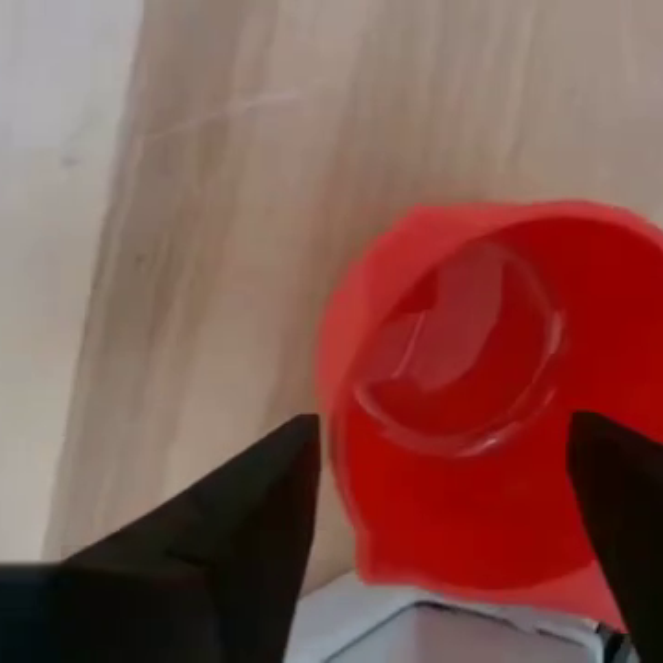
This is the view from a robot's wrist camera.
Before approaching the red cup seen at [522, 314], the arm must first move 2.6 cm to the right and 0.6 cm up.
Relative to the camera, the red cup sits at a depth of 16.2 cm.
